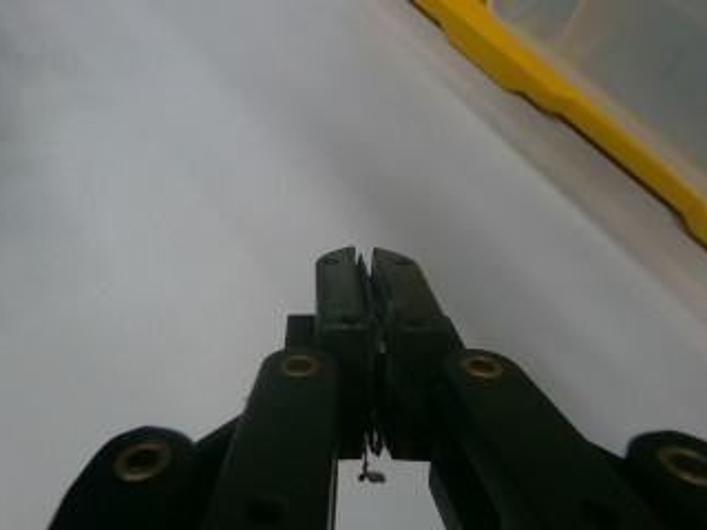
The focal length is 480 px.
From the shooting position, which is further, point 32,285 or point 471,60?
point 471,60

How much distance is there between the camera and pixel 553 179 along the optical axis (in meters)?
0.267

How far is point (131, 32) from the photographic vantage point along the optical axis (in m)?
0.298

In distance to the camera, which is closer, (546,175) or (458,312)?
(458,312)

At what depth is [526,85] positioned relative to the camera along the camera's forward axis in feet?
0.873

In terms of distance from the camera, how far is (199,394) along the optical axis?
0.235 m

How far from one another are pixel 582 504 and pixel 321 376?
35mm

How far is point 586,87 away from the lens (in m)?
0.250

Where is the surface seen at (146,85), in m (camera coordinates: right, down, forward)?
(-0.128, -0.112, 0.287)

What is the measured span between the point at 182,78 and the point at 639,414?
30.6cm

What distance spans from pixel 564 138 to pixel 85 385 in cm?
28.8

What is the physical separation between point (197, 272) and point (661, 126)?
238 mm

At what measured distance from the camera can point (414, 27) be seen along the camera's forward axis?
0.296 m

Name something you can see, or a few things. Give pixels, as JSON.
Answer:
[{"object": "thin dark screw", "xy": [372, 469]}]

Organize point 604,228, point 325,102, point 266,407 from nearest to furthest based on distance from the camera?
point 266,407 → point 604,228 → point 325,102

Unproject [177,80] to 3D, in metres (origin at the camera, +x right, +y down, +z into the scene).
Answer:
(-0.108, -0.114, 0.287)

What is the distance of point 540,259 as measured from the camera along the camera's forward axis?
0.833 ft

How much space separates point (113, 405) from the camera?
0.764 ft
